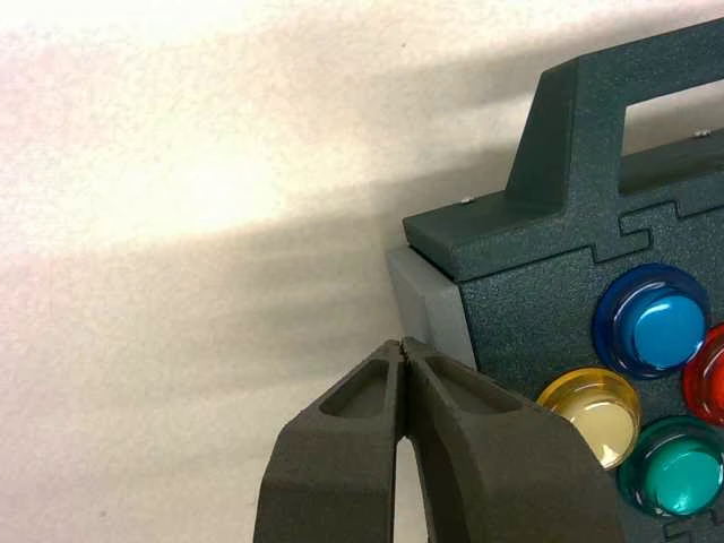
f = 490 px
### Give a pixel on a blue round button, and its distance along the optical axis in centimeters.
column 661, row 328, 12.2 cm

### Locate the dark teal end handle and estimate the distance from the camera (centimeters).
column 594, row 123, 11.9 cm

### Is there a green round button in view? Write 1 for yes and 0 for no.
1

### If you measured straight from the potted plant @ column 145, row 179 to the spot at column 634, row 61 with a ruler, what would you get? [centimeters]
no potted plant in this image

